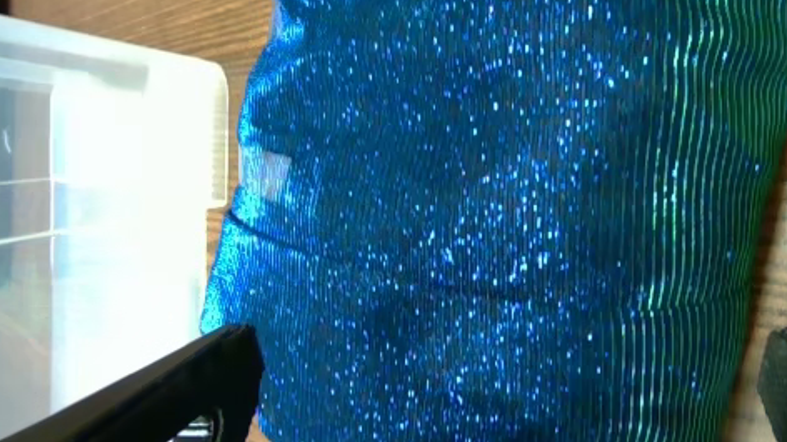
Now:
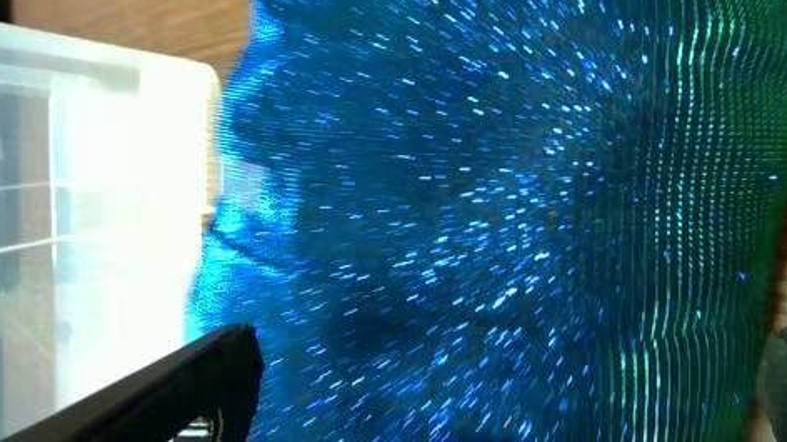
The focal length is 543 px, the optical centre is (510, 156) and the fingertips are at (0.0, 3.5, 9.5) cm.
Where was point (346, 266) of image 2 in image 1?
[367, 247]
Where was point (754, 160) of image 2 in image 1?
[740, 152]
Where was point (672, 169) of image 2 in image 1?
[669, 157]
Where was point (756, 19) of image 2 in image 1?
[742, 27]
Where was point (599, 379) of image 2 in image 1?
[601, 345]
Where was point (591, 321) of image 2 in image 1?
[595, 292]
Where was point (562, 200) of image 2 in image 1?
[571, 185]
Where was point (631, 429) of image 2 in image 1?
[629, 392]
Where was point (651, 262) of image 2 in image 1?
[648, 241]
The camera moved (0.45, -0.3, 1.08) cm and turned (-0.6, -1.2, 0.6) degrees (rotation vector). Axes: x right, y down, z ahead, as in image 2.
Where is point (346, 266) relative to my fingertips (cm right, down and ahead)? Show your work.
In image 1: (367, 247)
Lens distortion: small
Without the rotation = (367, 247) rotated by (0.6, 1.2, -0.6) degrees = (380, 242)
Disparity in x = 380 − 346 = 34 px
Pixels from centre = 380 − 510 = -130 px
Depth = (focal length × move right − pixels from centre × move ahead) ÷ disparity = (543 × 0.45 − (-130) × 1.08) ÷ 34 = (244.35 − (-140.4)) ÷ 34 = 384.75 ÷ 34 = 11.3 cm
Right of the camera = (x − centre x) × depth ÷ focal length = (346 − 510) × 11.3 ÷ 543 = -3.4 cm
Down from the camera = (y − centre y) × depth ÷ focal length = (266 − 156) × 11.3 ÷ 543 = 2.3 cm
Offset = (right, down, depth) − fingertips = (-3.4, 2.3, 11.3) − (0.0, 3.5, 9.5) = (-3.4, -1.2, 1.8) cm
If I closed now, would that point be between the fingertips? no
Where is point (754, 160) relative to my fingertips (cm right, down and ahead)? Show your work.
In image 1: (740, 152)
Lens distortion: small
Without the rotation = (740, 152) rotated by (0.6, 1.2, -0.6) degrees = (753, 144)
Disparity in y = 144 − 160 = -16 px
Pixels from centre = 144 − 156 = -12 px
Depth = (focal length × move down − pixels from centre × move ahead) ÷ disparity = (543 × (-0.3) − (-12) × 1.08) ÷ (-16) = (-162.9 − (-12.96)) ÷ (-16) = -149.94 ÷ (-16) = 9.4 cm
Right of the camera = (x − centre x) × depth ÷ focal length = (754 − 510) × 9.4 ÷ 543 = 4.2 cm
Down from the camera = (y − centre y) × depth ÷ focal length = (160 − 156) × 9.4 ÷ 543 = 0.1 cm
Offset = (right, down, depth) − fingertips = (4.2, 0.1, 9.4) − (0.0, 3.5, 9.5) = (4.2, -3.4, -0.1) cm
If I closed now, would that point be between the fingertips? no
